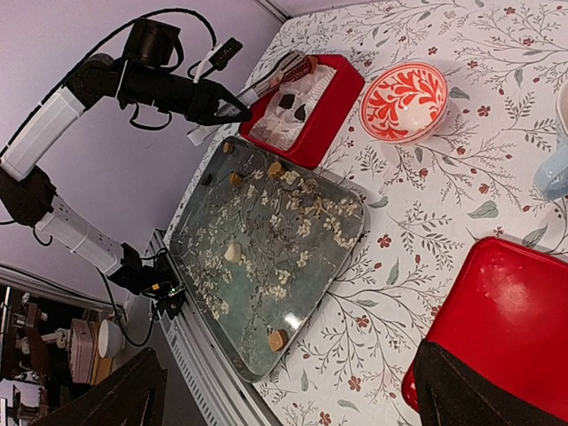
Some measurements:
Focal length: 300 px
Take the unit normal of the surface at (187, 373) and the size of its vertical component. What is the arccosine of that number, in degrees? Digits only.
0
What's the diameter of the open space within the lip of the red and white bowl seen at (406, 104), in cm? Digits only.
10.8
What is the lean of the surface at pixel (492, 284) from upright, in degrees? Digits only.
89
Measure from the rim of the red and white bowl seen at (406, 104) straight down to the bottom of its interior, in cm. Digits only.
4.5
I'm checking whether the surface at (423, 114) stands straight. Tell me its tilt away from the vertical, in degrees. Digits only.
82
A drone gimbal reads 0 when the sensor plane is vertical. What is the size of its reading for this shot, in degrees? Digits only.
41
